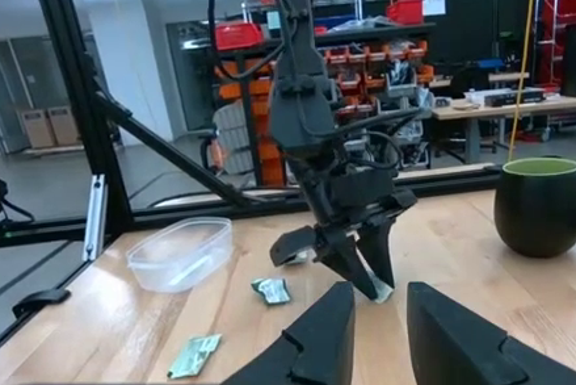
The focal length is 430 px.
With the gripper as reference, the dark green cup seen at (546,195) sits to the right.
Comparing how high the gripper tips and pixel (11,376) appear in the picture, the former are higher.
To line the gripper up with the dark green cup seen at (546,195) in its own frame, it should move 219 mm right and 76 mm down.
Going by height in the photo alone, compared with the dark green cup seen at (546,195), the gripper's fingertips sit lower.
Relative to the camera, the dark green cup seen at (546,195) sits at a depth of 466 mm.
